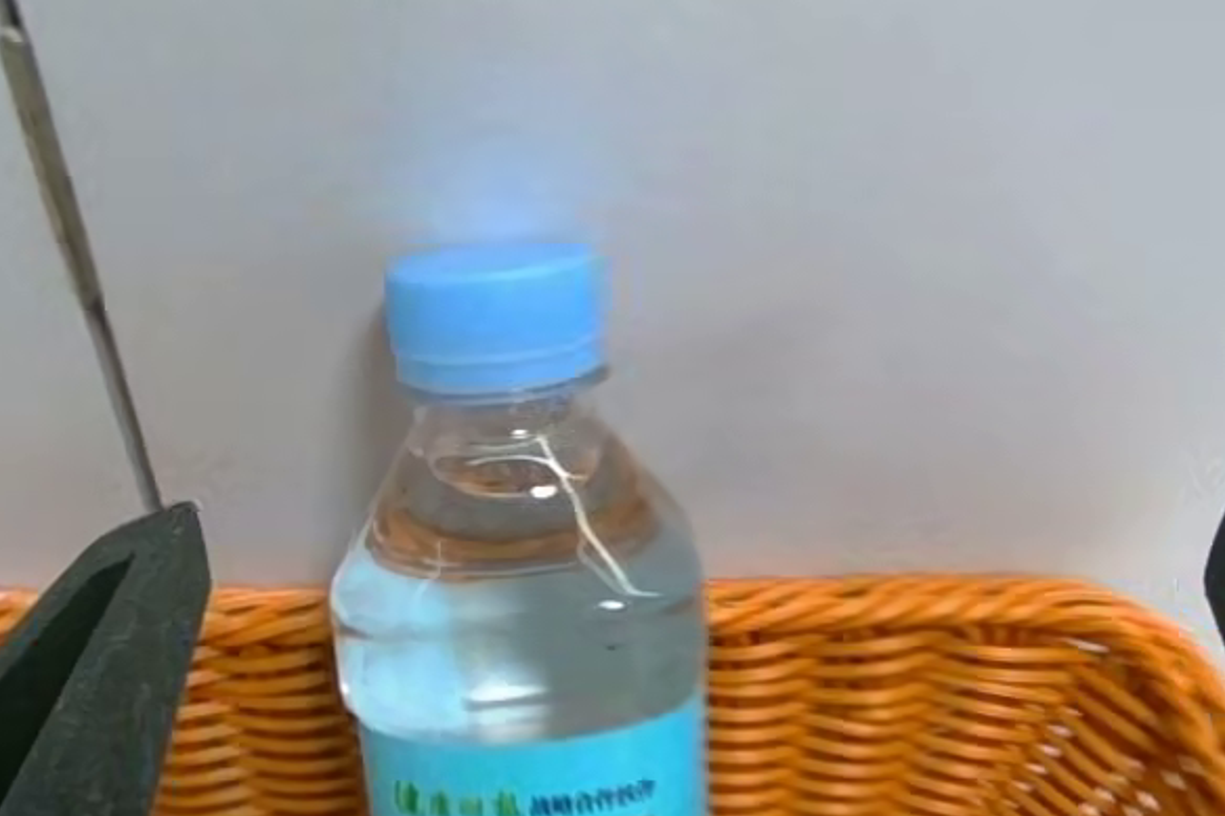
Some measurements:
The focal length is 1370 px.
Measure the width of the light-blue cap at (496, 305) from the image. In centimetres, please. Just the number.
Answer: 2.5
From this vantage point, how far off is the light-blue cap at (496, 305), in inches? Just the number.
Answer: 8.7
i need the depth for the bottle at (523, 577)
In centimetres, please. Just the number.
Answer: 21.7
